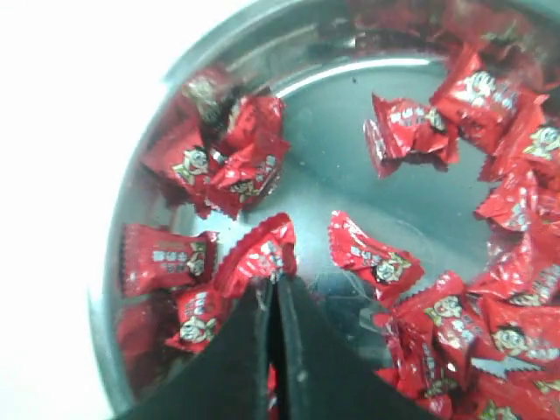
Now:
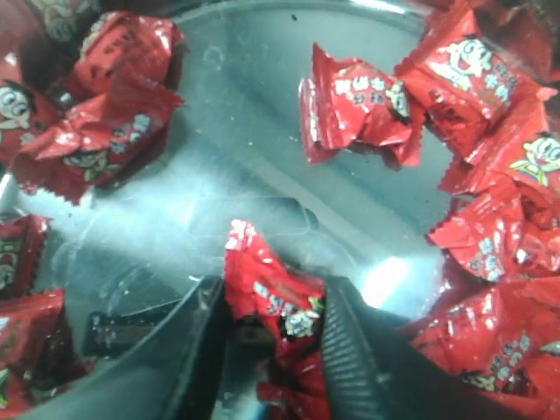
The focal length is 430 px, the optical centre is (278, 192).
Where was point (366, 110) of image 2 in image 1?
[414, 129]
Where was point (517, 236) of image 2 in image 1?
[535, 197]
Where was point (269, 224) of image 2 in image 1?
[358, 216]
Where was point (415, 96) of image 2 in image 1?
[447, 117]
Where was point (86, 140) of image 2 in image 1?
[242, 173]
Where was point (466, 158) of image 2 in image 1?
[493, 153]
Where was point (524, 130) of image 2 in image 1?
[529, 126]
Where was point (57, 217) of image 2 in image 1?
[221, 231]
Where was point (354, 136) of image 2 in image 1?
[409, 148]
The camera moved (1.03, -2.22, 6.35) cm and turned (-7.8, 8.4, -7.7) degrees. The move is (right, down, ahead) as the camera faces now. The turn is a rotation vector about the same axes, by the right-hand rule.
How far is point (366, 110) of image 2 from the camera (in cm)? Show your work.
Match in image 1: (414, 129)
Lens distortion: small
Corrected for the turn = (414, 129) rotated by (7.8, -8.4, 7.7) degrees = (361, 86)
Shift in y = 86 - 110 = -24 px
Pixels from centre = 86 - 192 = -106 px
Depth = (focal length · move down - pixels from centre · move ahead) / shift = (430 · (-2.22) - (-106) · 6.35) / (-24) = (-954.6 - (-673.1)) / (-24) = -281.5 / (-24) = 11.7 cm
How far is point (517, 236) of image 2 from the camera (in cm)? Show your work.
Match in image 1: (535, 197)
Lens distortion: small
Corrected for the turn = (535, 197) rotated by (7.8, -8.4, 7.7) degrees = (457, 168)
Shift in y = 168 - 236 = -68 px
Pixels from centre = 168 - 192 = -24 px
Depth = (focal length · move down - pixels from centre · move ahead) / shift = (430 · (-2.22) - (-24) · 6.35) / (-68) = (-954.6 - (-152.4)) / (-68) = -802.2 / (-68) = 11.8 cm
